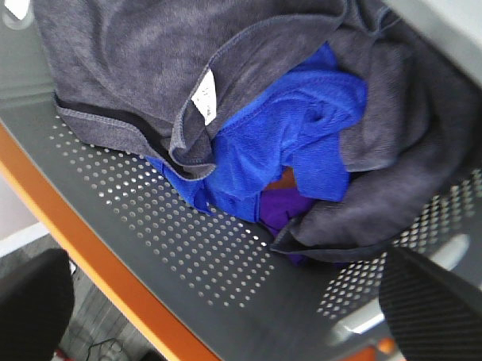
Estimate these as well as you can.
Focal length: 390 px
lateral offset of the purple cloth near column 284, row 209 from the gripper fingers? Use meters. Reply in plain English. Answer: The off-center distance of the purple cloth near column 284, row 209 from the gripper centerline is 0.060 m to the right.
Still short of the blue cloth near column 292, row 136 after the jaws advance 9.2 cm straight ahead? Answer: Yes.
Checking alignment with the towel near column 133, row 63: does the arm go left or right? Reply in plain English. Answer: With the gripper as reference, the towel near column 133, row 63 sits to the left.
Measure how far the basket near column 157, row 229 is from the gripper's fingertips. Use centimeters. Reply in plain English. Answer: The gap from the gripper tips to the basket near column 157, row 229 is around 24.3 cm.
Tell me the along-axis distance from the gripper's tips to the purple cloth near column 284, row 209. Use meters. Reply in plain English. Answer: Only counting the approach direction, the purple cloth near column 284, row 209 is forward of the fingertip plane by 0.247 m.
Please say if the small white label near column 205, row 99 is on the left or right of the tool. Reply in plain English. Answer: In this image, the small white label near column 205, row 99 sits on the gripper's left.
